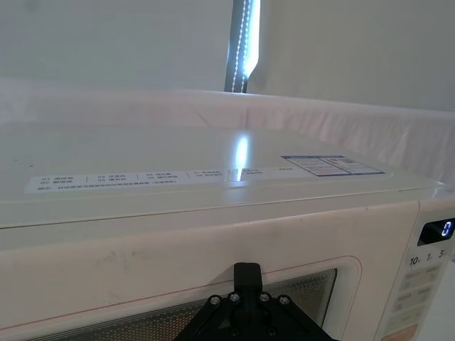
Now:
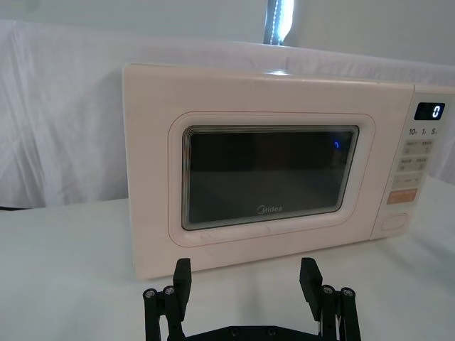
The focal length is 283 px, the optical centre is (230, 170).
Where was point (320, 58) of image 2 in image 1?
[289, 108]
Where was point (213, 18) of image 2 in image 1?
[163, 52]
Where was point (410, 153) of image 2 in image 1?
[410, 287]
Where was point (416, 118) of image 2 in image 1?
[420, 243]
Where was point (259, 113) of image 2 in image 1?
[149, 300]
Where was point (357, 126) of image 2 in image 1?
[334, 268]
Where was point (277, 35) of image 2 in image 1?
[241, 72]
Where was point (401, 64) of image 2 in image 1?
[381, 111]
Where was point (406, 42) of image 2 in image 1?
[383, 81]
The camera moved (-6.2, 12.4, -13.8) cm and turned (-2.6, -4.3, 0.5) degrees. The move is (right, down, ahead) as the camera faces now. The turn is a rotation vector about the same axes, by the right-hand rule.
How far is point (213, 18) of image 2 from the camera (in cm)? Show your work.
Match in image 1: (163, 52)
Lens distortion: small
With the camera's turn undone = (163, 52) rotated by (2.6, 4.3, -0.5) degrees = (183, 39)
Disparity in x = 183 - 213 = -30 px
Pixels from centre = 183 - 230 = -47 px
Depth = (focal length * move right - pixels from centre * move ahead) / disparity = (283 * (-6.2) - (-47) * (-13.8)) / (-30) = (-1754.6 - 648.6) / (-30) = -2403.2 / (-30) = 80.1 cm
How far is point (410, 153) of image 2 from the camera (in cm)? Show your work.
Match in image 1: (410, 287)
Lens distortion: small
With the camera's turn undone = (410, 287) rotated by (2.6, 4.3, -0.5) degrees = (439, 276)
Disparity in y = 276 - 153 = 123 px
Pixels from centre = 276 - 170 = 106 px
Depth = (focal length * move down - pixels from centre * move ahead) / disparity = (283 * 12.4 - 106 * (-13.8)) / 123 = (3509.2 - (-1462.8)) / 123 = 4972 / 123 = 40.4 cm
